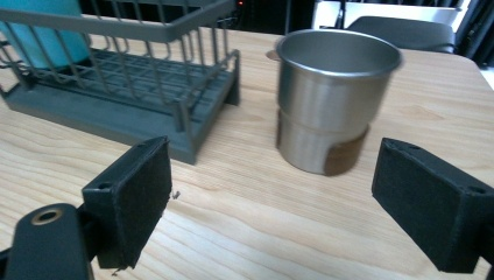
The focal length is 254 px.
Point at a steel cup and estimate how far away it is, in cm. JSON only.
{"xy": [334, 99], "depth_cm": 14.4}
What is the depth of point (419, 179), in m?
0.073
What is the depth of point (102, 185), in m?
0.062
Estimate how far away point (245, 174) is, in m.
0.192
